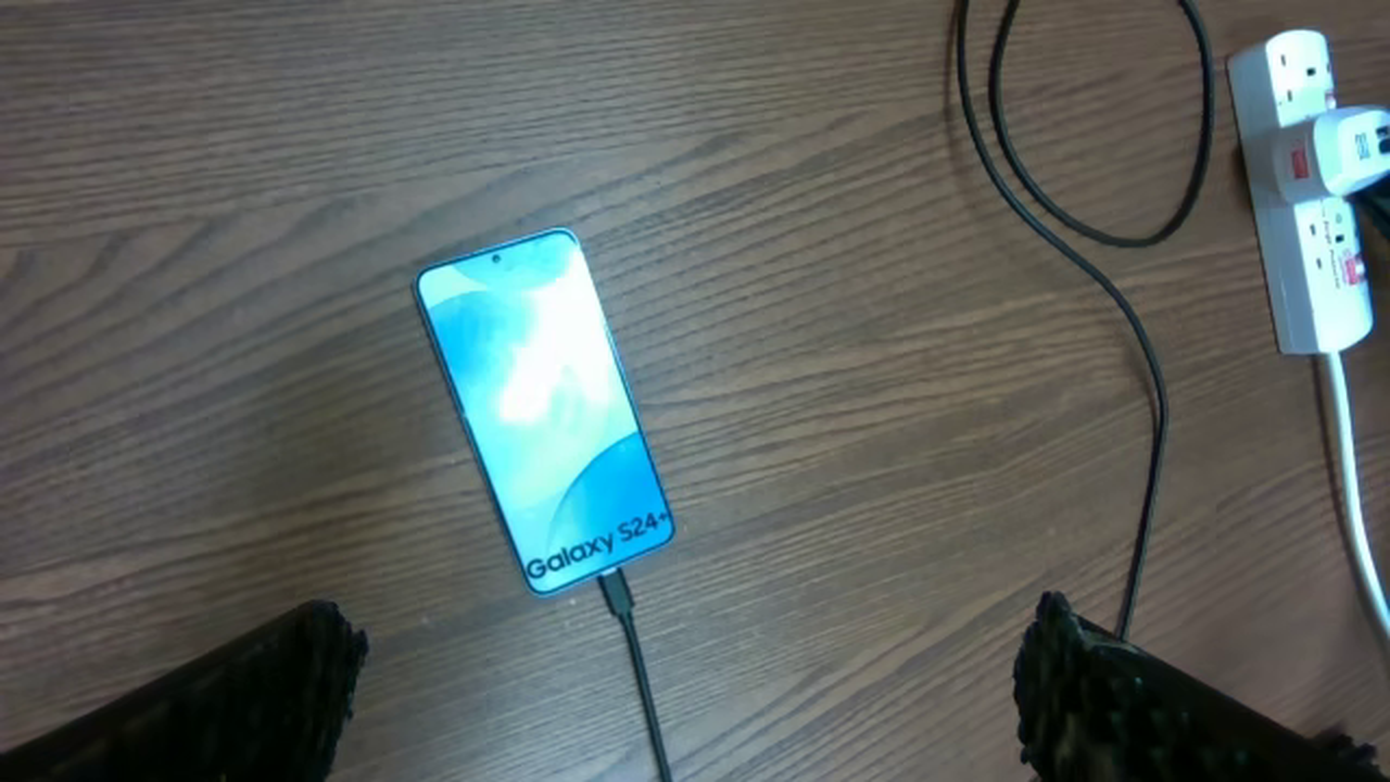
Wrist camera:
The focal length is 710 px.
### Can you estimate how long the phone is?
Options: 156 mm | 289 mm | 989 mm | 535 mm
156 mm

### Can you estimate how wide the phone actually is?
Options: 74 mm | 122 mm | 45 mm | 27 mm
74 mm

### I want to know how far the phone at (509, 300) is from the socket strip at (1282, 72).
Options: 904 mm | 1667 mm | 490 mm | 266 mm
490 mm

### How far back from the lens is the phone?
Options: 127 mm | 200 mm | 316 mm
316 mm

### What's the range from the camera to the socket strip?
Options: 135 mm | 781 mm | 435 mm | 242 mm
435 mm

